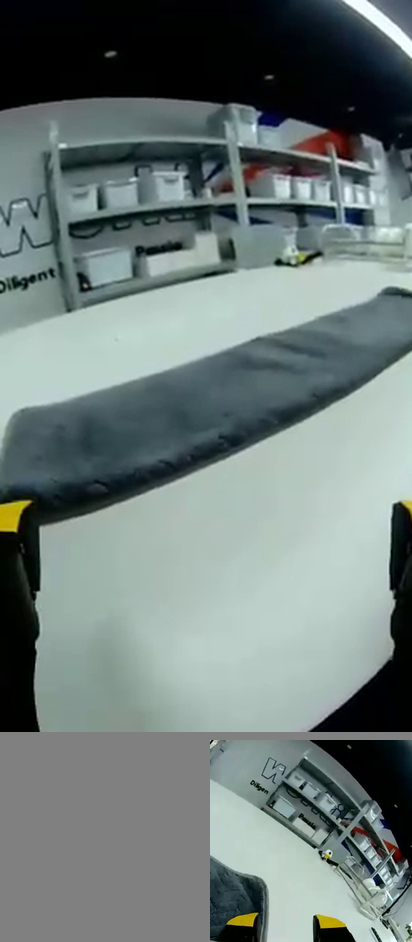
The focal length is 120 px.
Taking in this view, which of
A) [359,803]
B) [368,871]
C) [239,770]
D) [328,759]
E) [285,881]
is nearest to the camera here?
[285,881]

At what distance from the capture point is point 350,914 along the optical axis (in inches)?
16.23

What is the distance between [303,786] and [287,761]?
2.628 ft

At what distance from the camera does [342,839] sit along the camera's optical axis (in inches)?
92.77

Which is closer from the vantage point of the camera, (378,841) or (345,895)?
(345,895)

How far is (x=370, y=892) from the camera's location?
21.93 inches

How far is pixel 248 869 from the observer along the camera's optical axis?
21.6cm

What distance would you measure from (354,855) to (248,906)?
138.94 inches

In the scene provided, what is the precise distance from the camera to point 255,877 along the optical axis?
17.5 cm

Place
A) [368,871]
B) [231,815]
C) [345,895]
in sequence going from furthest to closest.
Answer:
[368,871], [345,895], [231,815]

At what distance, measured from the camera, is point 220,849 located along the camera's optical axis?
0.638 feet

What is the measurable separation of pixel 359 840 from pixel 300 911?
2.76m

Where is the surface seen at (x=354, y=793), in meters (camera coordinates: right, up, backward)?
(1.134, 1.203, -2.849)

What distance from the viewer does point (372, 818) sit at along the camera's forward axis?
98.00 inches

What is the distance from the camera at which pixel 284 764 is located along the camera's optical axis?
2268 millimetres

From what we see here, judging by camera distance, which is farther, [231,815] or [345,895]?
[345,895]

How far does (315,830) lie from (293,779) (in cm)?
110.2

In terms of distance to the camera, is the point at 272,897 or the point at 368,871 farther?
the point at 368,871

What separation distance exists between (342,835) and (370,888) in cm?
178.6

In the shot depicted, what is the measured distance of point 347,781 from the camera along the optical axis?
8.934ft

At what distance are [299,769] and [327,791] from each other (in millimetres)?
789

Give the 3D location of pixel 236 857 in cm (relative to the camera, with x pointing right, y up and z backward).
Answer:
(-14.9, -3.0, -21.7)

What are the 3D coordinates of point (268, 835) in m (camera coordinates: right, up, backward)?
(-0.172, 0.024, -0.491)
